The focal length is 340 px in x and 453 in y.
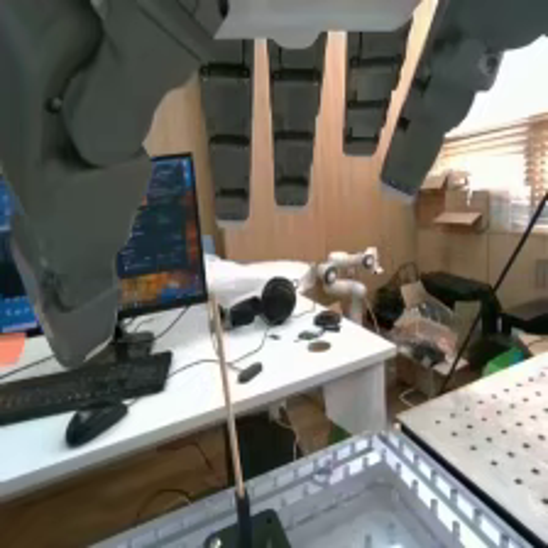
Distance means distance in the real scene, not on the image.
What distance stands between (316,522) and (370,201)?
285.1 cm

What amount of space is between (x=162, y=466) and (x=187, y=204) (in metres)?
1.311

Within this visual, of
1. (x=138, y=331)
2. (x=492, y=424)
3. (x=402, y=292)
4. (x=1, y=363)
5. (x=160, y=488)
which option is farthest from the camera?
(x=402, y=292)

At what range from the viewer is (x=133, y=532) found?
0.323m

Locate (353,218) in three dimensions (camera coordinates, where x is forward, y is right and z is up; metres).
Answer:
(2.916, 0.660, 0.352)

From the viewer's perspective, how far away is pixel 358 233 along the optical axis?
295.1cm

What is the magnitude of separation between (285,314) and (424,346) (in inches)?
53.09

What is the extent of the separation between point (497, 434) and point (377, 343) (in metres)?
0.416

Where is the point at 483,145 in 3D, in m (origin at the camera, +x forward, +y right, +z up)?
(2.749, 1.700, 0.792)

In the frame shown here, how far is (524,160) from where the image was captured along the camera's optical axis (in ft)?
8.062

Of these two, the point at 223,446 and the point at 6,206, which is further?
the point at 223,446

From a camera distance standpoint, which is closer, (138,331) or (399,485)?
(399,485)

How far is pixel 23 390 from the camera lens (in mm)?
757

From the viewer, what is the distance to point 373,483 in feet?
1.126

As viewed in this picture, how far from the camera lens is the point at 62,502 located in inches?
65.01

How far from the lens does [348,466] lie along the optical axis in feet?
1.206

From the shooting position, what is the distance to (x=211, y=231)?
2.570 metres

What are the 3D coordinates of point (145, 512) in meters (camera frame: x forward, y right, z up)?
(1.525, -0.606, -0.830)

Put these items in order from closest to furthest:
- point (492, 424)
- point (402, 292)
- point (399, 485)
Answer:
1. point (399, 485)
2. point (492, 424)
3. point (402, 292)

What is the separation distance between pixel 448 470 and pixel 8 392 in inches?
35.00

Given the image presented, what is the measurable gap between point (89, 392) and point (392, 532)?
0.655 meters

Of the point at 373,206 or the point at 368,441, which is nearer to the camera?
the point at 368,441

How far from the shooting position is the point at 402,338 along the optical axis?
2.075 meters
